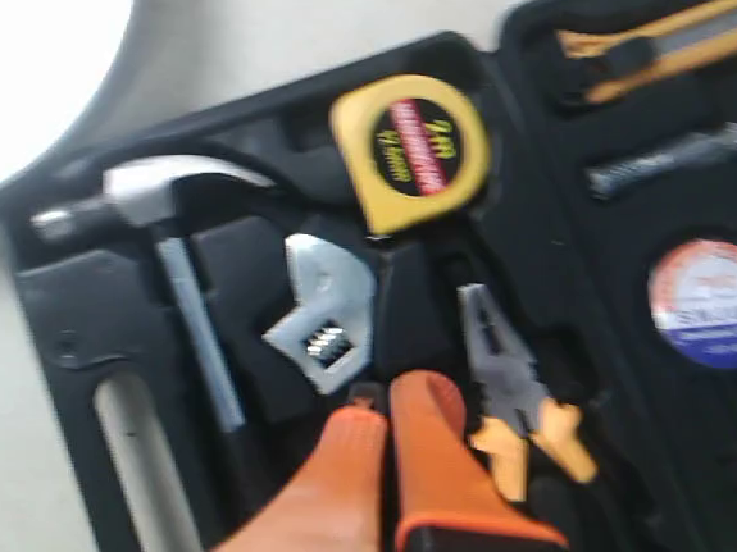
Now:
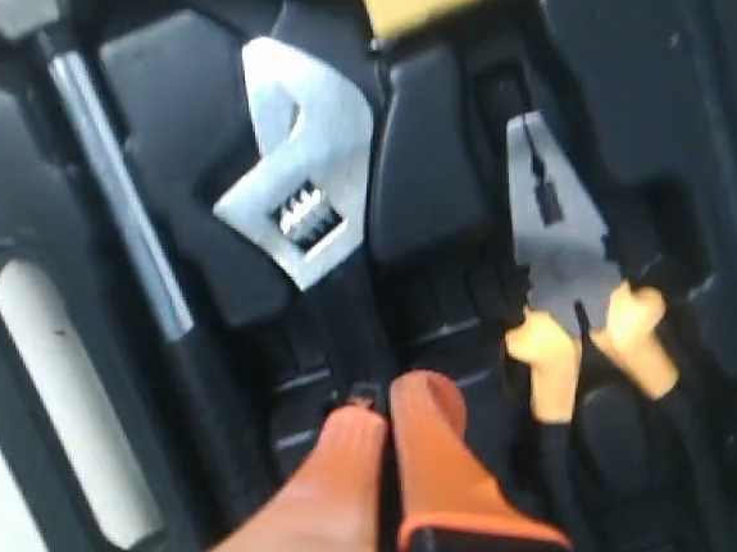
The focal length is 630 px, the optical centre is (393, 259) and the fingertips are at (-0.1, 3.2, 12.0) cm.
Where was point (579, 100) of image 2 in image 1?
[506, 277]
